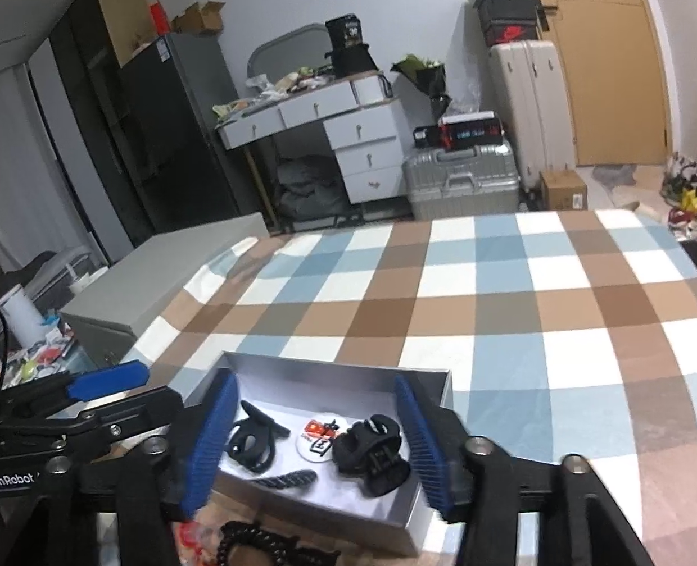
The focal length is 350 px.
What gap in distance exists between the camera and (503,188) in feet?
4.119

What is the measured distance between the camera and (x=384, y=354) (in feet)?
1.022

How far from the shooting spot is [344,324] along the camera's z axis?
1.202ft

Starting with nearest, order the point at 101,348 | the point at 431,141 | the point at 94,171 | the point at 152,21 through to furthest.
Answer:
the point at 101,348 → the point at 431,141 → the point at 152,21 → the point at 94,171

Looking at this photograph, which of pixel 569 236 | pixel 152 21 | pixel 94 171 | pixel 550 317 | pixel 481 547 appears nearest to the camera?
pixel 481 547

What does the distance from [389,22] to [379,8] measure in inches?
4.32

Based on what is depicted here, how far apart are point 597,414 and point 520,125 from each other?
1.448 meters

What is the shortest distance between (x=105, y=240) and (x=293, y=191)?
6.511 feet

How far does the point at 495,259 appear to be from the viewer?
1.269ft

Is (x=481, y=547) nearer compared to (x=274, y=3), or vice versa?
(x=481, y=547)

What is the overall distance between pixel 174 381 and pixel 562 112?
1650 mm

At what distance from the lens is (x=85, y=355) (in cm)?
70.2

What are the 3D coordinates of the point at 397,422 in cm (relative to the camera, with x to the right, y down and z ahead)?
(3.4, 9.3, 21.8)

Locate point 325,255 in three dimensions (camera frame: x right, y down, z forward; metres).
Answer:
(-0.034, -0.041, 0.525)

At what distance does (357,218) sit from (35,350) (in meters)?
1.622

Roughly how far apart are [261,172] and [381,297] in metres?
1.840

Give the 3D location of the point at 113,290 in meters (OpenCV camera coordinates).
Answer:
(-0.463, 0.014, 0.572)

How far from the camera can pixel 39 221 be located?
2209mm

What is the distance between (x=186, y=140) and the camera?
1785mm

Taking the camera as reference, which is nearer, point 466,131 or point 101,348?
point 101,348

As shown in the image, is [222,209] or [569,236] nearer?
[569,236]

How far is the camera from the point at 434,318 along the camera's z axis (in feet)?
1.092

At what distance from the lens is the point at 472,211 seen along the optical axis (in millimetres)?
1340
